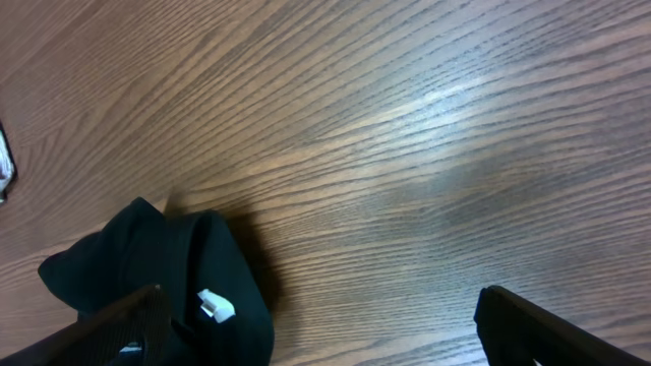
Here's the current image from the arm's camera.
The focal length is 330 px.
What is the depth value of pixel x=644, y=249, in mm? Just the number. 186
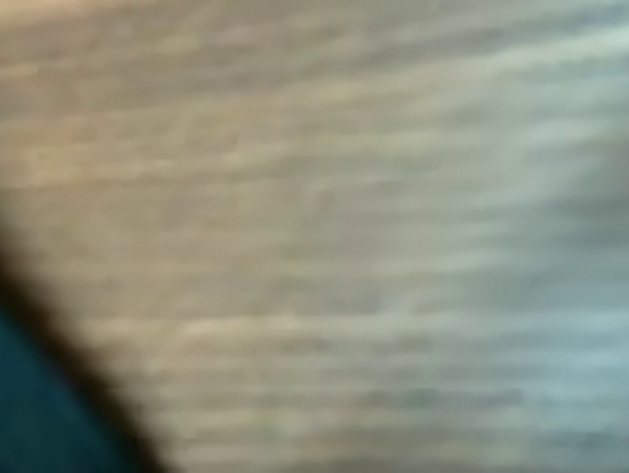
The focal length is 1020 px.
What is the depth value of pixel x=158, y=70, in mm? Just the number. 129
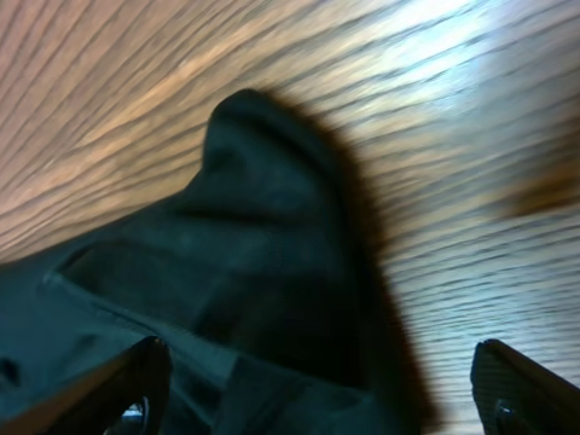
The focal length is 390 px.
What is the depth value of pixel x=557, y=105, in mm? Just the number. 97
